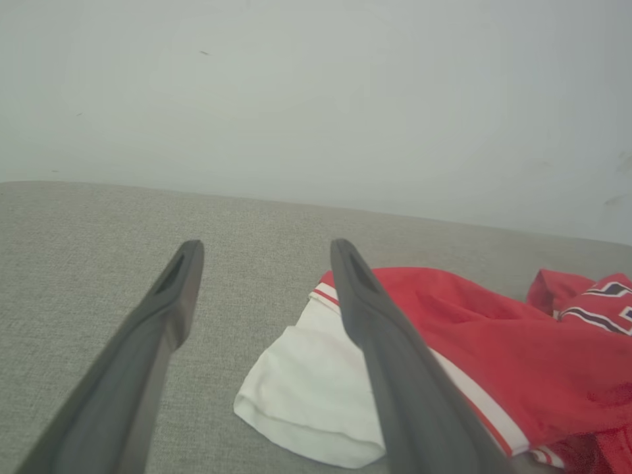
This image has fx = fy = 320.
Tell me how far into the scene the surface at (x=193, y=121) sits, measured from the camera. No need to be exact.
~0.52 meters
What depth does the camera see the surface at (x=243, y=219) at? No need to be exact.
~0.38 meters
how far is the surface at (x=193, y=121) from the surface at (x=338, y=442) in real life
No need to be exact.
~0.51 meters
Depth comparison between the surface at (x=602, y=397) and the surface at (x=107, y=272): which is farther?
the surface at (x=107, y=272)
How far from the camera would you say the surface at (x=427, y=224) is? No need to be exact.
~0.46 meters
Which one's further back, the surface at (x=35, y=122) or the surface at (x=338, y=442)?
the surface at (x=35, y=122)
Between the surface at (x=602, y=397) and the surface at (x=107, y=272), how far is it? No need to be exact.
~0.34 meters
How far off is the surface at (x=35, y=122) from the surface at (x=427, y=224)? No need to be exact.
~0.66 meters
